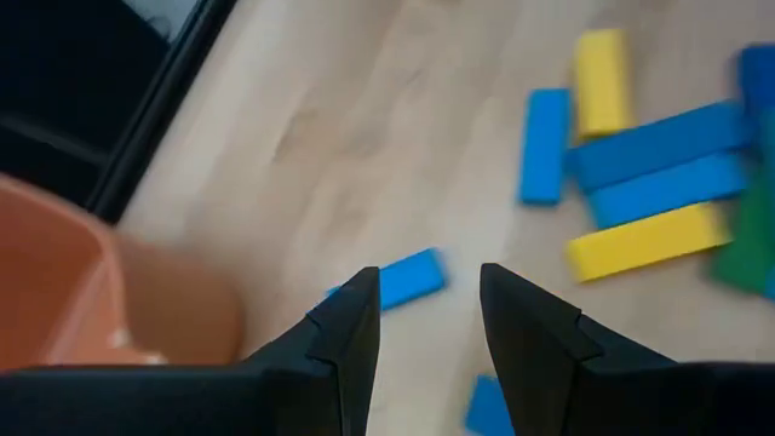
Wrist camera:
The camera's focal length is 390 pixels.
Question: In the wrist cam view, is the blue bar near <547, 116> up or down from where the gripper points, and by how much in mm?
Answer: 33 millimetres up

Question: distance from fingertips to the green block near <744, 262> in mm?
Answer: ~198 millimetres

Question: Which way is the blue bar near <547, 116> from the gripper, left or right?
Answer: Right

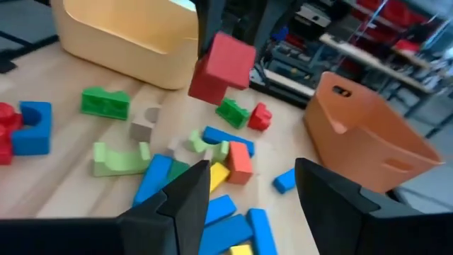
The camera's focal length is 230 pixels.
Question: distance from fingertips to the green block near <104, 103> in mm?
Answer: ~293 millimetres

Question: Which way is the blue block near <30, 139> from the gripper, left or right?
Answer: Left

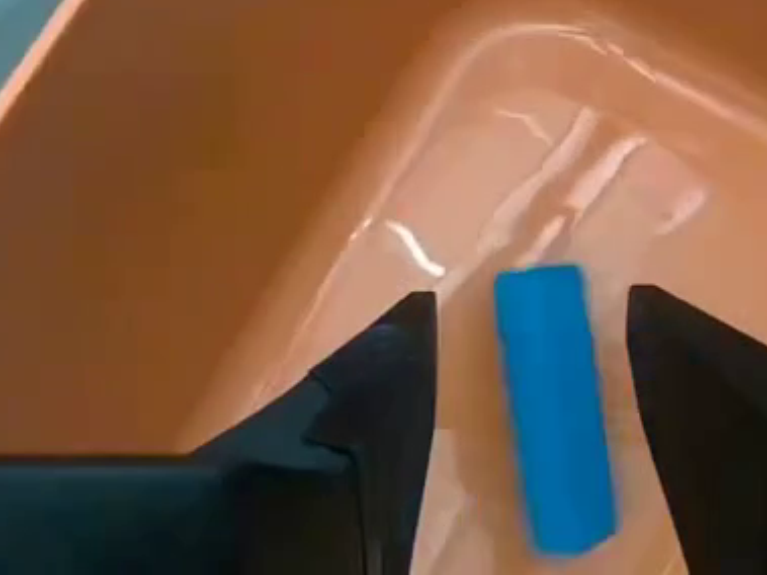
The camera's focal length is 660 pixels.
Question: distance from fingertips to the blue bar block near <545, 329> in mm?
Answer: ~59 millimetres

